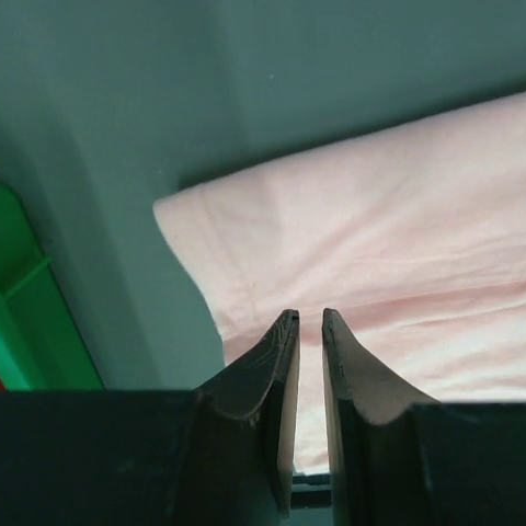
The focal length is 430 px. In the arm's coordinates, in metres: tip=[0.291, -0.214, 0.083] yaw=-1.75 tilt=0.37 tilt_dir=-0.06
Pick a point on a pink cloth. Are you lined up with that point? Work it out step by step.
Pink cloth: pixel (475, 238)
Going straight down, the gripper lands at: (317, 240)
Offset right in the image ≈ 0.074 m
Offset up in the image ≈ 0.003 m
Image right, in the arm's axes = (cos(yaw), sin(yaw)) = (cos(-1.75), sin(-1.75)) = (-0.178, -0.984)
Image up, in the arm's axes = (-sin(yaw), cos(yaw)) = (0.984, -0.178)
Move = offset right × image right + offset up × image up = 0.074 × (-0.178, -0.984) + 0.003 × (0.984, -0.178) = (-0.010, -0.073) m
Goal = tip + move = (0.291, -0.214) + (-0.010, -0.073) = (0.281, -0.287) m
Distance to move = √((-0.010)² + (-0.073)²) = 0.074 m
Lined up (within 0.02 m)? 0.074 ≥ 0.02, so no
